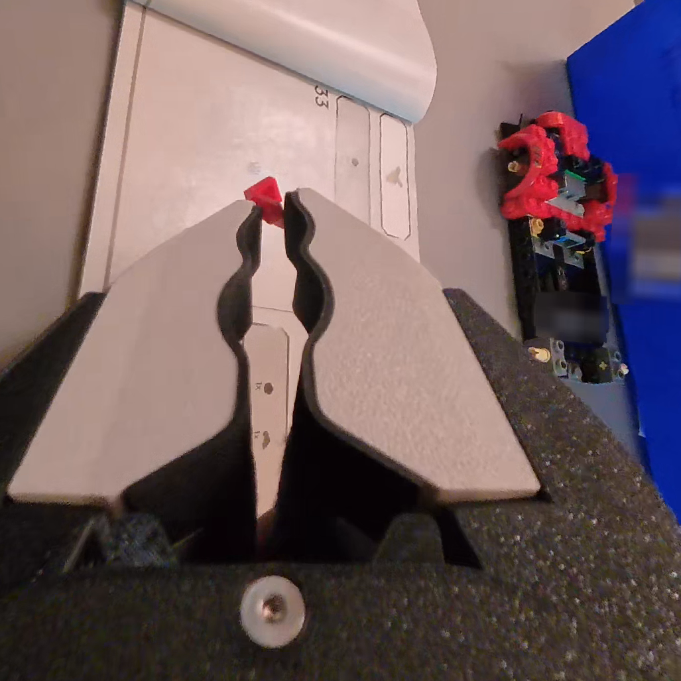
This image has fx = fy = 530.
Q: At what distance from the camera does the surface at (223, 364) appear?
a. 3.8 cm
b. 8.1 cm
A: b
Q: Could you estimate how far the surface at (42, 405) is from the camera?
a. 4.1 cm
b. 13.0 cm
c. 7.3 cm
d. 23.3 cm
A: c
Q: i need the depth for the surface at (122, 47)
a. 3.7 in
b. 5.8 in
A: b
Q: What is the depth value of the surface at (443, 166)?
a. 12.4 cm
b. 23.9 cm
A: b
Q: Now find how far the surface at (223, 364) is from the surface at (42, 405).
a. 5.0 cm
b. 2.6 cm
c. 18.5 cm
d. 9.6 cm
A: b
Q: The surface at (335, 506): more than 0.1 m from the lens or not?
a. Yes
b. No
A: b
